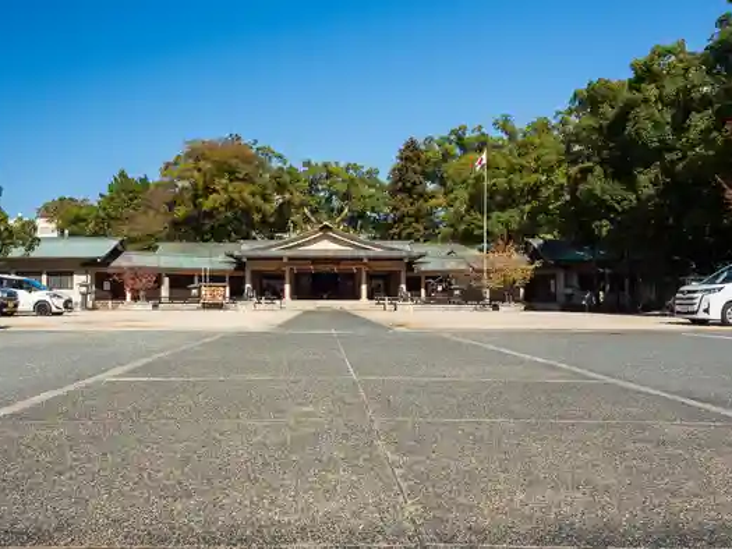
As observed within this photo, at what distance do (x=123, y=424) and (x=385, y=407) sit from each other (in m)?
2.10

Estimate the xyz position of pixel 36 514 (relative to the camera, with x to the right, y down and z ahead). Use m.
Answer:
(-1.40, 1.03, 3.30)

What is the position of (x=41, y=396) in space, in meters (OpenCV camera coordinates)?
(-2.83, 1.06, 6.75)

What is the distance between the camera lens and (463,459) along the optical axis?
14.9 feet

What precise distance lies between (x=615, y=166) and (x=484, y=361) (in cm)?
3190

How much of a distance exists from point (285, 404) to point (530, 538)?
11.8 ft

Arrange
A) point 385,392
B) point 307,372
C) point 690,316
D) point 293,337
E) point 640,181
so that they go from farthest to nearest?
1. point 640,181
2. point 690,316
3. point 293,337
4. point 307,372
5. point 385,392

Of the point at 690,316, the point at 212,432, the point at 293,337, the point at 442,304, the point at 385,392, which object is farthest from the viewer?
the point at 442,304

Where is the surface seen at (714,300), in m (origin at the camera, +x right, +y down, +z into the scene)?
(9.48, 0.70, 22.11)

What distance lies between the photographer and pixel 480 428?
5.52m

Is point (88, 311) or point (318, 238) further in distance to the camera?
point (318, 238)

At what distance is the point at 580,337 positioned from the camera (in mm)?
16616

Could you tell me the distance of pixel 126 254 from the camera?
56.5 metres

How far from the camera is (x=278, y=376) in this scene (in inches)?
336

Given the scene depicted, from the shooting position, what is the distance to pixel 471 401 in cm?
680

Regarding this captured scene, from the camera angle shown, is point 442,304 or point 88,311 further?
point 442,304

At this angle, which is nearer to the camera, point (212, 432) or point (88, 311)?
point (212, 432)

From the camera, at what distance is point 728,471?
14.1 ft

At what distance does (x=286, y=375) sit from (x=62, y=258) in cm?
4945

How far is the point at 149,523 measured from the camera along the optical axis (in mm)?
3229

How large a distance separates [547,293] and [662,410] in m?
53.8

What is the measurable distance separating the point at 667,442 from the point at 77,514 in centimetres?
359

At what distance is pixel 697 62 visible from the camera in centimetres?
3600
